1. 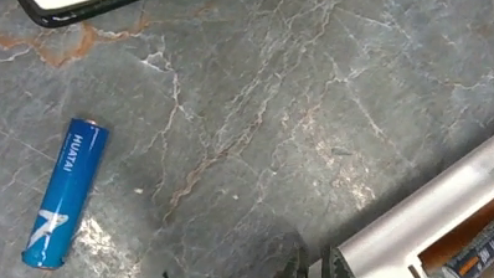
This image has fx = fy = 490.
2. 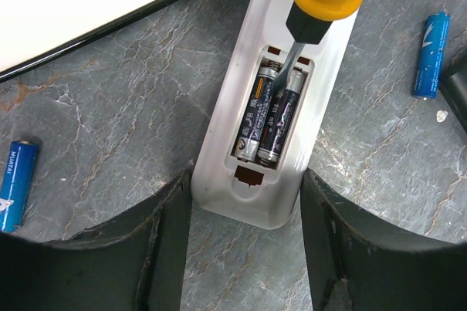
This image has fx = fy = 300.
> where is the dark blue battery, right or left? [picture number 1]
left
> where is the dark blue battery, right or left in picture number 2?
right
